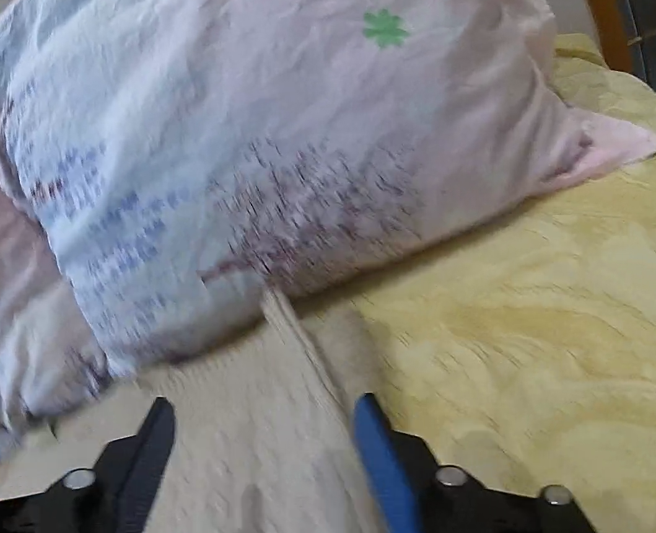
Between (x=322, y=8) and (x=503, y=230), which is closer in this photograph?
(x=322, y=8)

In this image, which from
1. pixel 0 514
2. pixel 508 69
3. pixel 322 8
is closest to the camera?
pixel 0 514

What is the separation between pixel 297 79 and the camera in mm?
177

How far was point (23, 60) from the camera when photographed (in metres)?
0.205

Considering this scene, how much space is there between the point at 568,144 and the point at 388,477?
23.4 centimetres

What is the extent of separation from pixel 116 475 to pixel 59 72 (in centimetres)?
27.0

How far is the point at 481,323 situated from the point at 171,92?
20.3 cm

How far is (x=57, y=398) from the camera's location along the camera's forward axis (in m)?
0.298

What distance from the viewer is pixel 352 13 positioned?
0.166m

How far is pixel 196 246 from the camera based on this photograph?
21.5 cm

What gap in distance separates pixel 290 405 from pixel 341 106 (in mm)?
152

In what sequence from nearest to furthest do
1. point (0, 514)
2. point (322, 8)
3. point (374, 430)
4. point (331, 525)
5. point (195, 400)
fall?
1. point (0, 514)
2. point (374, 430)
3. point (331, 525)
4. point (322, 8)
5. point (195, 400)

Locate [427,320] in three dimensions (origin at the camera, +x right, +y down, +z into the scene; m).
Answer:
(0.055, 0.028, 0.201)

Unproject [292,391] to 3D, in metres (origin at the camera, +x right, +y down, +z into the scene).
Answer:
(-0.018, 0.064, 0.189)

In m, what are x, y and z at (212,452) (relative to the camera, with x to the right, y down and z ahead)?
(-0.063, 0.105, 0.191)

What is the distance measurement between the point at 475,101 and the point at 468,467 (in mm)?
176

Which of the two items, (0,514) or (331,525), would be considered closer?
(0,514)

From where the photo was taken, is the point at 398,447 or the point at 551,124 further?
the point at 551,124

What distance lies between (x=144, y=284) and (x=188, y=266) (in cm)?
3.9

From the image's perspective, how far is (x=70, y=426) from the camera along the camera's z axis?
299 mm

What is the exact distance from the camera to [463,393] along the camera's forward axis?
162 mm

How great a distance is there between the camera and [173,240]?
8.46 inches

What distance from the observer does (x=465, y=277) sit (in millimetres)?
207
